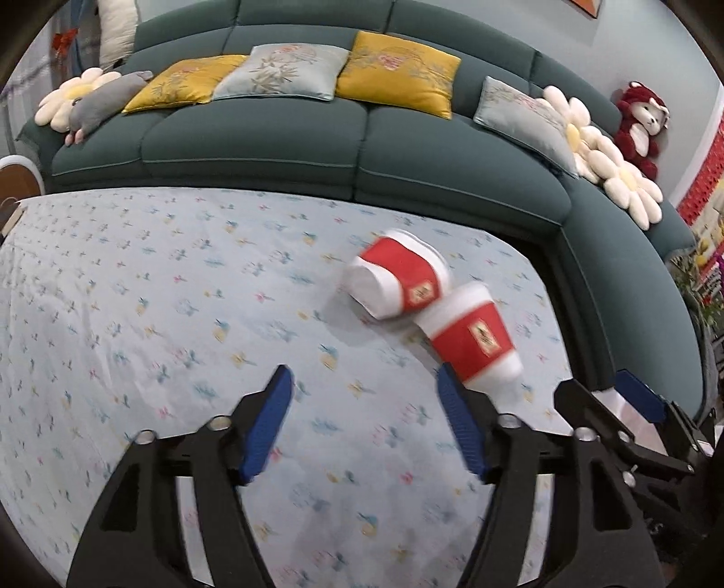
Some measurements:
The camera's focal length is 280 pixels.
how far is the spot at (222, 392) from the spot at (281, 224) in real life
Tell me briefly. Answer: The spot at (222, 392) lies at a distance from the spot at (281, 224) of about 19.8 centimeters.
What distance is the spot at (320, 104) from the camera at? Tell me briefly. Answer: The camera sees the spot at (320, 104) at a depth of 68.6 centimeters.
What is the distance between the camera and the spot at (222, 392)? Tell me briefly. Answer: The camera sees the spot at (222, 392) at a depth of 18.7 centimeters.
